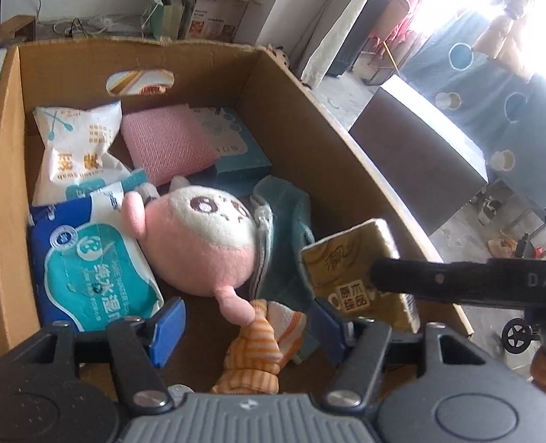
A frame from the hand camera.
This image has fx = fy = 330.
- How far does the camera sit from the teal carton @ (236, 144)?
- 15 inches, roughly.
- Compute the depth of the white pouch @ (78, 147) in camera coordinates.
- Depth: 10 inches.
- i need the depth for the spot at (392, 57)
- Close to 91 inches.
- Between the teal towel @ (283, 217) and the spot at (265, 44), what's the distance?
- Close to 61 inches.
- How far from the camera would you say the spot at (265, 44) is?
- I'd say 60 inches.
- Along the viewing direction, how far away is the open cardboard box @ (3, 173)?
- Depth: 6 inches.
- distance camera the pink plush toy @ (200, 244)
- 9 inches or so.
